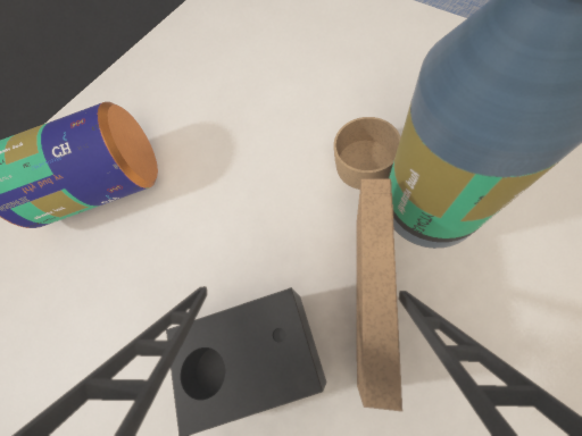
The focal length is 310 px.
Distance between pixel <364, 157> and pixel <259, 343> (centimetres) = 16.7
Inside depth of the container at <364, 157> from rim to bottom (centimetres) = 2.7
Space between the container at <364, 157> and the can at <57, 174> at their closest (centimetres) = 15.4
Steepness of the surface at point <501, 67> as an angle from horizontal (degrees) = 58
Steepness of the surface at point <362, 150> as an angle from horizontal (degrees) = 0
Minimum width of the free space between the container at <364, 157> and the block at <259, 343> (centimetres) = 9.6
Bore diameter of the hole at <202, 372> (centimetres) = 2.7
